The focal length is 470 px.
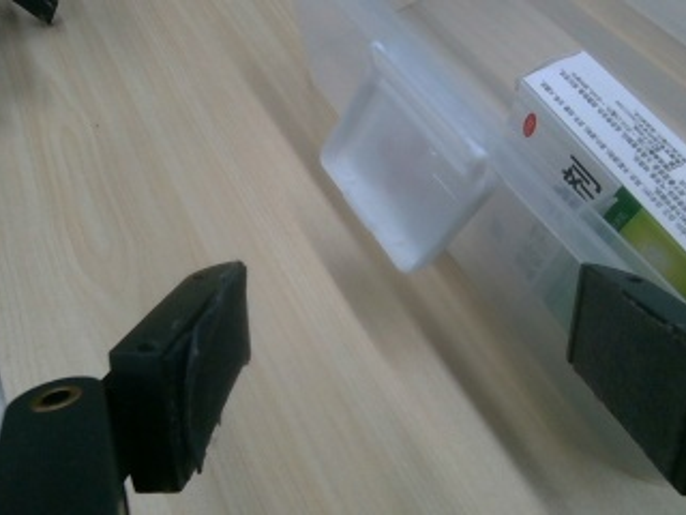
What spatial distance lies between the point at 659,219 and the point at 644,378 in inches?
2.84

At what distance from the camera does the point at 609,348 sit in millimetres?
85

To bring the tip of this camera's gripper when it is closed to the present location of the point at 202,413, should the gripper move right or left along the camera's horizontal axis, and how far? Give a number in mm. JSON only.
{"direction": "left", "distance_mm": 37}

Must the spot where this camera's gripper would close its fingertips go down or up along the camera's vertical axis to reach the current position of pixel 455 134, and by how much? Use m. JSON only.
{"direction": "up", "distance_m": 0.045}

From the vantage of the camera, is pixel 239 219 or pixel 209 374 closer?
pixel 209 374

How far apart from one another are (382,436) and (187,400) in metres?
0.149

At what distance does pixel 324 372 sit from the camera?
217 mm

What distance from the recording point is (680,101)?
0.871ft

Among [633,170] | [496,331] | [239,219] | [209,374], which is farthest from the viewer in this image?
[239,219]

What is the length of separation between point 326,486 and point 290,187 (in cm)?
15.3

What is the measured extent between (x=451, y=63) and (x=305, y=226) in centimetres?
14.6

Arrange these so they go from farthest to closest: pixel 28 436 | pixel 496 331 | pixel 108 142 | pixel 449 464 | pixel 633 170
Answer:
1. pixel 108 142
2. pixel 496 331
3. pixel 449 464
4. pixel 633 170
5. pixel 28 436

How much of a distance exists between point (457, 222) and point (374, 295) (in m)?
0.083

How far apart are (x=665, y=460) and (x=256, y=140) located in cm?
25.5

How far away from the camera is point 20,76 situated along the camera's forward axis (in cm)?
32.2

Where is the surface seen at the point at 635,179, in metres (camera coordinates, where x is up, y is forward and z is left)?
(0.023, 0.134, -0.087)

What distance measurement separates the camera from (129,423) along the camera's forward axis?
69mm

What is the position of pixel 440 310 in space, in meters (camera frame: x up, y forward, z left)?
(-0.025, 0.224, -0.047)

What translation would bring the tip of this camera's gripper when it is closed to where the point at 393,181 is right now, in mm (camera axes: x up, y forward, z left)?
(36, 69, -5)

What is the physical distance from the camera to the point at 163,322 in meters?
0.075

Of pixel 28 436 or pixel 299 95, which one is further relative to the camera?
pixel 299 95

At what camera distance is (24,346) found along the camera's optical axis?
23.6 cm

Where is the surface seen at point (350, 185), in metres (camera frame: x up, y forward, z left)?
(0.030, 0.194, -0.003)

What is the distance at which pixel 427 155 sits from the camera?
0.525 ft

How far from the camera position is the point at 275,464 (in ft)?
0.660

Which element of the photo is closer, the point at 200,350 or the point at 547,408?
the point at 200,350

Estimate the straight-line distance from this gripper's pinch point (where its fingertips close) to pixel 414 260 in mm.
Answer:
64
